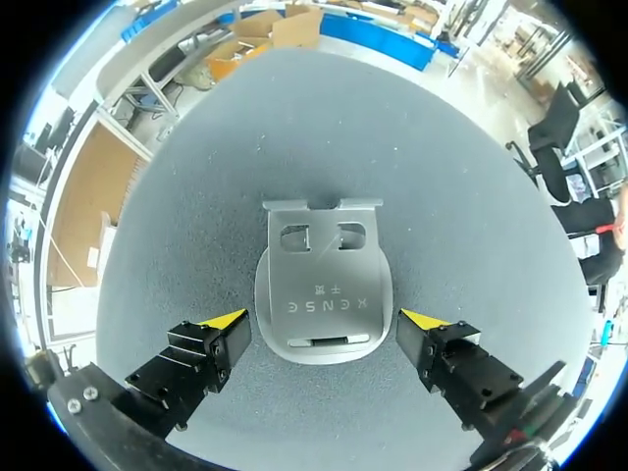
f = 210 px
(1) At what distance from the camera does point (328, 409) appear (cm)? Roughly is fine. Leave out the unit.
Solution: 11
(2) In terms of distance to the camera, which is greater: point (447, 276) or the phone stand at (324, 285)?
Solution: point (447, 276)
(3) camera distance: point (228, 132) less than point (327, 418)? Yes or no?
Solution: No.
(4) How far does point (459, 204) lie from the point of view of this shot (cm)? Roughly is fine. Leave out the unit.
Solution: 14
